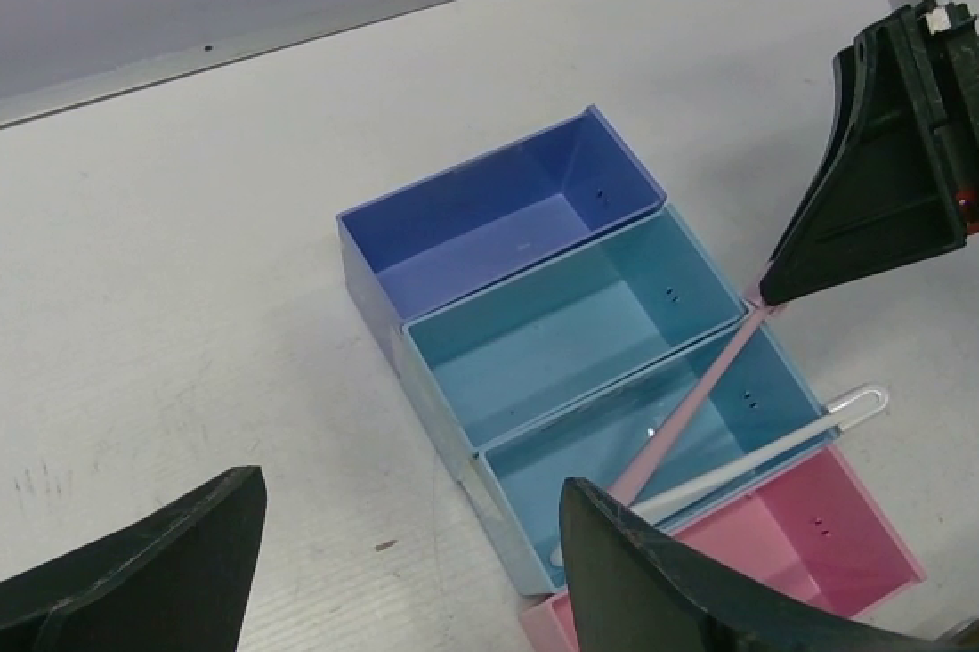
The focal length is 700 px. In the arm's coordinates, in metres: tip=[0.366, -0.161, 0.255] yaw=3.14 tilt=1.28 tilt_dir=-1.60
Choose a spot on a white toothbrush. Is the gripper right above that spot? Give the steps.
White toothbrush: at (849, 410)
Where the gripper would land: (389, 613)
Error right in the picture ≈ 0.217 m
Error up in the picture ≈ 0.087 m
Picture right, in the arm's axes = (cos(yaw), sin(yaw)) = (cos(3.14), sin(3.14)) = (-1.000, 0.002)
Picture up, in the arm's axes = (-sin(yaw), cos(yaw)) = (-0.002, -1.000)
Move = error right × picture right + error up × picture up = 0.217 × (-1.000, 0.002) + 0.087 × (-0.002, -1.000) = (-0.217, -0.087) m
New position = tip + move = (0.366, -0.161) + (-0.217, -0.087) = (0.149, -0.248) m
Distance to move = √((-0.217)² + (-0.087)²) = 0.234 m
Lined up (within 0.02 m)? 0.234 ≥ 0.02, so no
